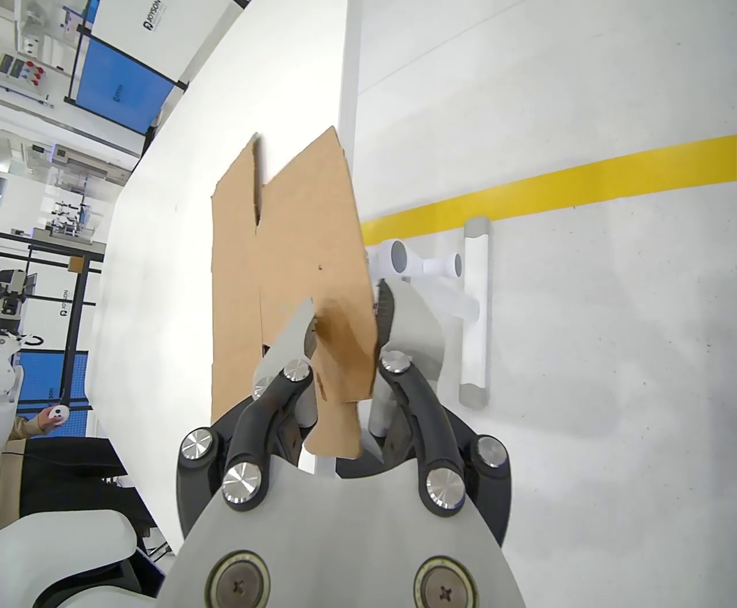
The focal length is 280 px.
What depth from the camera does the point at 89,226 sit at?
4.223 meters

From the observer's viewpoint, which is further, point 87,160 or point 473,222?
point 87,160

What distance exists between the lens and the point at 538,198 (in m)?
0.684

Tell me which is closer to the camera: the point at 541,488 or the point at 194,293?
the point at 194,293

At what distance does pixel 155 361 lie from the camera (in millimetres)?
334

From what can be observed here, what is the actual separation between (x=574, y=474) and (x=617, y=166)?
0.700m

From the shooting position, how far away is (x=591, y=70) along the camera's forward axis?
24.40 inches

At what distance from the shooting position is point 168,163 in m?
0.424

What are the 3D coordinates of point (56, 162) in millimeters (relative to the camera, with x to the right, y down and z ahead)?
(-3849, -1859, 3440)

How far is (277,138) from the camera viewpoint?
199 mm

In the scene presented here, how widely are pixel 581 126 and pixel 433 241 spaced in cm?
46.6

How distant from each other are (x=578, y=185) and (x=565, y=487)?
0.698 meters

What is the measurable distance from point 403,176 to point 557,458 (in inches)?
36.41

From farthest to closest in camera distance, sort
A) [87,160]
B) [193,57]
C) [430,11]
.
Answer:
[87,160]
[193,57]
[430,11]

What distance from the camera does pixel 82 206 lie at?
404.4 cm

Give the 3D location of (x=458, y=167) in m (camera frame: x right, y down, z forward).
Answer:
(0.330, -0.415, 0.835)

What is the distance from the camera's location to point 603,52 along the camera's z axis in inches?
23.70

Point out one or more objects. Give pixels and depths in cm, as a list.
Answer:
- tabletop (161, 259): 37.3 cm
- carton (288, 243): 16.7 cm
